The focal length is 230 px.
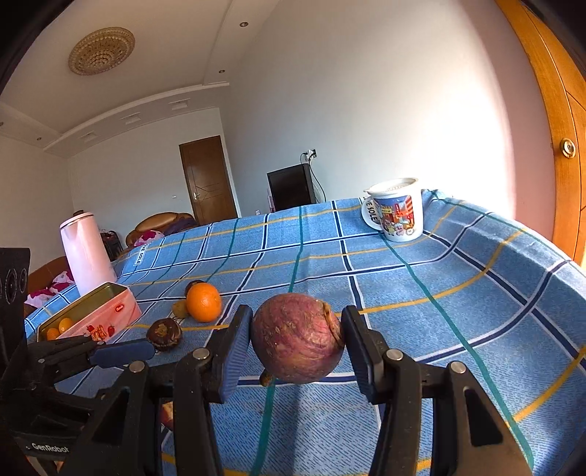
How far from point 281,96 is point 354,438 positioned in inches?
94.16

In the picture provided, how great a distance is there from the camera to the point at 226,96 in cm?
320.9

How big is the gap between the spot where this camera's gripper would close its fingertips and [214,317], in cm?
15.3

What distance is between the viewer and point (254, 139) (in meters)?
2.741

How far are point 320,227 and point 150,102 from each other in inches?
158.58

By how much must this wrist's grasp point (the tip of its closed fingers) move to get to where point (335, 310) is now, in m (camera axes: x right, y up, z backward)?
(0.039, -0.023, -0.093)

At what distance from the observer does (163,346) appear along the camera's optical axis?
0.193m

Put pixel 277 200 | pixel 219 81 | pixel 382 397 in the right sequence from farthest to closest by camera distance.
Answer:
1. pixel 219 81
2. pixel 277 200
3. pixel 382 397

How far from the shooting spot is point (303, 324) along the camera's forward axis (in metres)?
0.096

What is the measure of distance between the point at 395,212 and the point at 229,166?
4.600 m

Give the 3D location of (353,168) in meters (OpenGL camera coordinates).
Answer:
(0.395, 0.570, -1.417)

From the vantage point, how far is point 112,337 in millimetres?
229

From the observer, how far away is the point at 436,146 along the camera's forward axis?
0.841m

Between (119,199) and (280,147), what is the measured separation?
3.434m

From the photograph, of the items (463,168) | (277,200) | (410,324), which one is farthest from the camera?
(277,200)

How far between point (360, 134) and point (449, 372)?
1471 mm

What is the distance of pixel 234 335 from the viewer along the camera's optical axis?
0.295 ft

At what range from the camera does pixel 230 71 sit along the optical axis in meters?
2.549

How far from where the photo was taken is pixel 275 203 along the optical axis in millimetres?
2313

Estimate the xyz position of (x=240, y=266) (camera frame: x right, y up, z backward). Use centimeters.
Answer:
(-10.0, -2.6, -39.9)

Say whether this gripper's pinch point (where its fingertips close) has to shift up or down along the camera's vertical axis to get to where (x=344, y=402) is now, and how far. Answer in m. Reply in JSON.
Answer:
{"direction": "down", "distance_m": 0.062}

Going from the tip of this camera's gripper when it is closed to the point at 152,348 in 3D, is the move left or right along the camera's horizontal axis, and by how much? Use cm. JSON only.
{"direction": "left", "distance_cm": 11.7}

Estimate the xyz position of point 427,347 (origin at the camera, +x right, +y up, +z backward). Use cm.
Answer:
(10.5, -7.5, -14.5)

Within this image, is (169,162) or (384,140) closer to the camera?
(384,140)

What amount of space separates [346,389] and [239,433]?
7.9 cm

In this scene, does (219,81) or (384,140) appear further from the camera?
(219,81)
